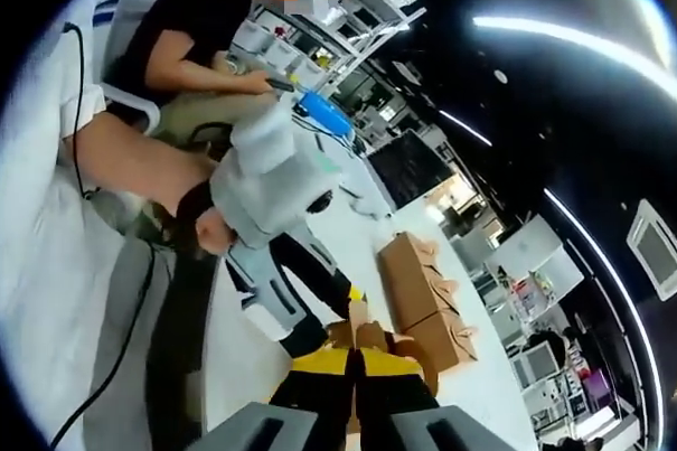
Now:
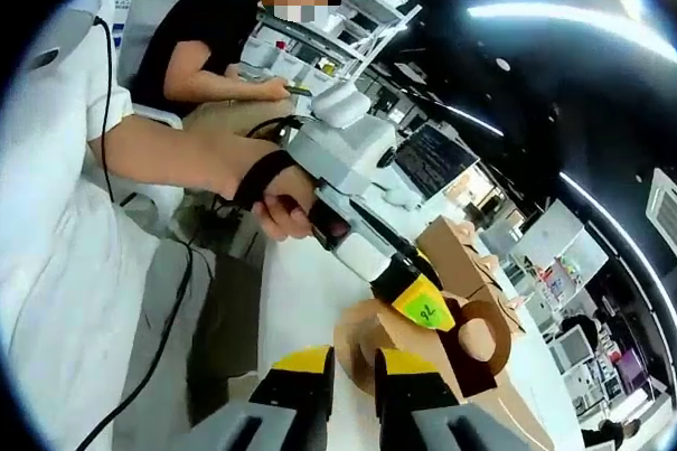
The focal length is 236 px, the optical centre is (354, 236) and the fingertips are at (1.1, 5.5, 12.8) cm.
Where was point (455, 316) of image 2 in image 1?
[391, 350]
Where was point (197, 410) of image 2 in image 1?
[156, 404]
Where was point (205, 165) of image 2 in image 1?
[154, 179]
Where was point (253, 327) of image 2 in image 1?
[200, 339]
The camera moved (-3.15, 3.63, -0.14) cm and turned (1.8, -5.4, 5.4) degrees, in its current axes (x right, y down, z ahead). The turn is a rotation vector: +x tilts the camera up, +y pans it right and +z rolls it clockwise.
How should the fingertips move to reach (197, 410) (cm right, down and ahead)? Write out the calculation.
Match in image 1: (156, 404)
Lens distortion: too large to triangulate
Depth by eye ≈ 16.1 cm
Right of the camera ≈ -17.2 cm
Down from the camera ≈ 19.0 cm
Offset = (right, down, depth) - fingertips = (-17.2, 19.0, 16.1) - (1.1, 5.5, 12.8) = (-18.3, 13.5, 3.3) cm
Between the fingers? no
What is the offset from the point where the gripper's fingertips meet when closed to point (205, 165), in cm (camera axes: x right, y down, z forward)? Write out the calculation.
Match in image 1: (154, 179)
Lens distortion: too large to triangulate
Depth by eye ≈ 17.4 cm
Right of the camera ≈ -13.4 cm
Down from the camera ≈ -6.4 cm
Offset = (right, down, depth) - fingertips = (-13.4, -6.4, 17.4) - (1.1, 5.5, 12.8) = (-14.5, -11.9, 4.6) cm
Between the fingers? no
